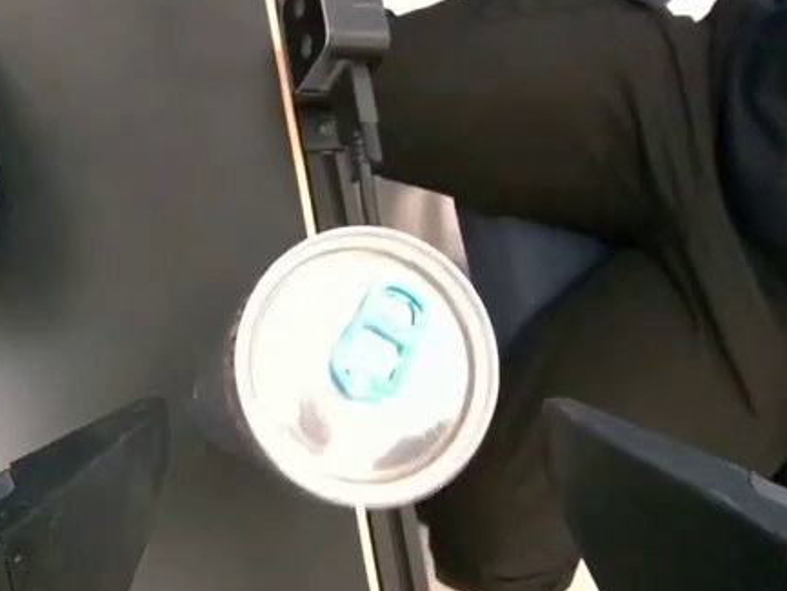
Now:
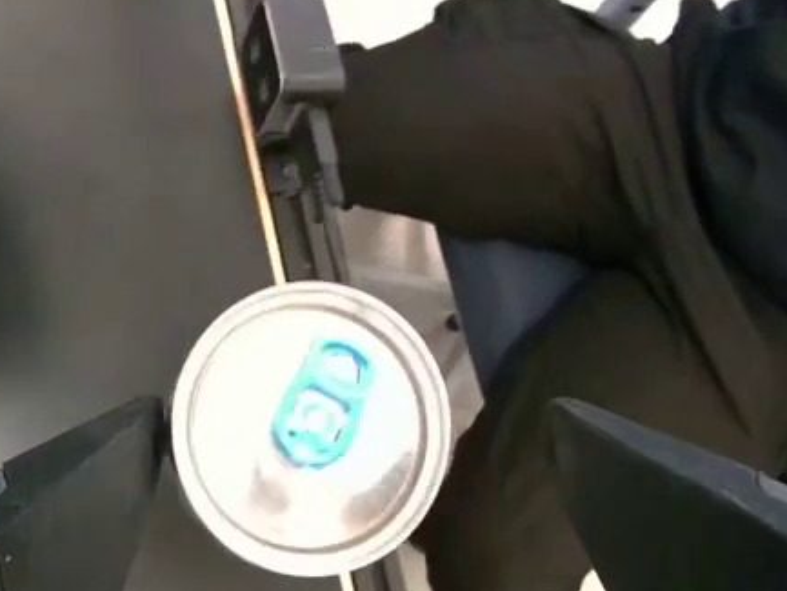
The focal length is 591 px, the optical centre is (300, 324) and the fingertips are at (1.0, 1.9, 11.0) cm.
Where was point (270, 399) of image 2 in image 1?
[328, 335]
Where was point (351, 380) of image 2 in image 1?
[406, 324]
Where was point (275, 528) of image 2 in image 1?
[322, 457]
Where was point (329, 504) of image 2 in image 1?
[377, 439]
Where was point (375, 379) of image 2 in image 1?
[428, 324]
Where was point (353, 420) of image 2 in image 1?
[406, 362]
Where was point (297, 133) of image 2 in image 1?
[337, 91]
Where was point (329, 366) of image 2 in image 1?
[386, 308]
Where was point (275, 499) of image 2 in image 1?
[322, 431]
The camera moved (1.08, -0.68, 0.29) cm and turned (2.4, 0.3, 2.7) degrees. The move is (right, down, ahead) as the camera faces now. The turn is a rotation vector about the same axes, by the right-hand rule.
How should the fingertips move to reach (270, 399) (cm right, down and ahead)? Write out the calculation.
Same point in image 1: (328, 335)
Lens distortion: small
Corrected for the turn = (328, 335) rotated by (-2.4, -0.3, -2.7) degrees = (326, 359)
Parallax in x = 326 - 270 = 56 px
Pixels from centre = 326 - 300 = 26 px
Depth = (focal length · move right - pixels from centre · move ahead) / parallax = (591 · 1.08 - 26 · 0.29) / 56 = (638.28 - 7.54) / 56 = 630.74 / 56 = 11.3 cm
Right of the camera = (x - centre x) · depth / focal length = (270 - 300) · 11.3 / 591 = -0.6 cm
Down from the camera = (y - centre y) · depth / focal length = (399 - 324) · 11.3 / 591 = 1.4 cm
Offset = (right, down, depth) - fingertips = (-0.6, 1.4, 11.3) - (1.0, 1.9, 11.0) = (-1.6, -0.5, 0.3) cm
If I closed now, would that point be between the fingertips? yes
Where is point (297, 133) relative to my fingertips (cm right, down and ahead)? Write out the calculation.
Same point in image 1: (337, 91)
Lens distortion: small
Corrected for the turn = (337, 91) rotated by (-2.4, -0.3, -2.7) degrees = (323, 118)
Parallax in x = 323 - 297 = 26 px
Pixels from centre = 323 - 300 = 23 px
Depth = (focal length · move right - pixels from centre · move ahead) / parallax = (591 · 1.08 - 23 · 0.29) / 26 = (638.28 - 6.67) / 26 = 631.61 / 26 = 24.3 cm
Right of the camera = (x - centre x) · depth / focal length = (297 - 300) · 24.3 / 591 = -0.1 cm
Down from the camera = (y - centre y) · depth / focal length = (133 - 324) · 24.3 / 591 = -7.9 cm
Offset = (right, down, depth) - fingertips = (-0.1, -7.9, 24.3) - (1.0, 1.9, 11.0) = (-1.1, -9.8, 13.3) cm
If I closed now, would that point be between the fingertips? no
